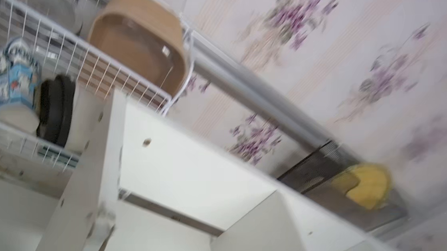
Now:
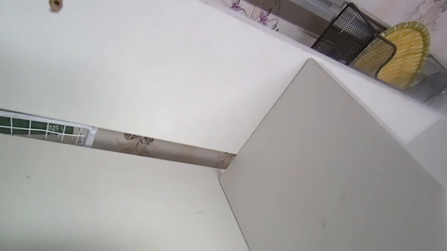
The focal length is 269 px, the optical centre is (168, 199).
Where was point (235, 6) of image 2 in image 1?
[251, 119]
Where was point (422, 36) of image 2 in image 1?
[385, 175]
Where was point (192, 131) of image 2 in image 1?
[199, 211]
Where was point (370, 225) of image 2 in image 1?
out of view
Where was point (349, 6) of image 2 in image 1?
[331, 142]
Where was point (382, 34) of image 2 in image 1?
[351, 167]
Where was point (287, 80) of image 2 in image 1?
[261, 198]
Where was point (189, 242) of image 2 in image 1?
out of view
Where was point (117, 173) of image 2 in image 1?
[147, 223]
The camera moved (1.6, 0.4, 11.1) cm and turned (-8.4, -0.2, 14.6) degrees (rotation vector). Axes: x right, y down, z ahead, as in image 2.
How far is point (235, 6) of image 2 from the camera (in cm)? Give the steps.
Same point in image 1: (251, 119)
Lens distortion: small, but non-square pixels can throw off triangulation
Depth: about 38.7 cm
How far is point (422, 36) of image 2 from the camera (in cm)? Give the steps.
Same point in image 1: (385, 175)
Lens distortion: small, but non-square pixels can throw off triangulation
Depth: about 43.4 cm
